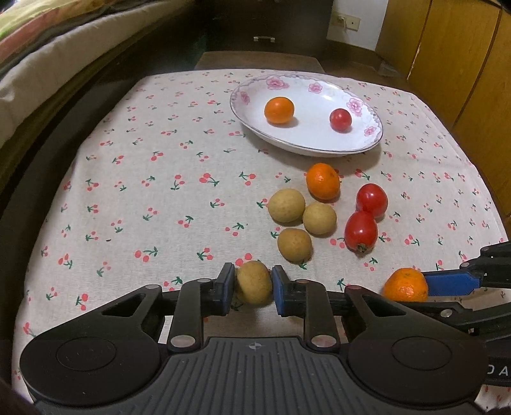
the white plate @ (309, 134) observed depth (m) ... 0.264
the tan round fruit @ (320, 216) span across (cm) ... 2.8
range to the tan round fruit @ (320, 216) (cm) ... 18.3
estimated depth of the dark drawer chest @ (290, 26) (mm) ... 778
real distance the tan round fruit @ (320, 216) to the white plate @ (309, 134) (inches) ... 5.0
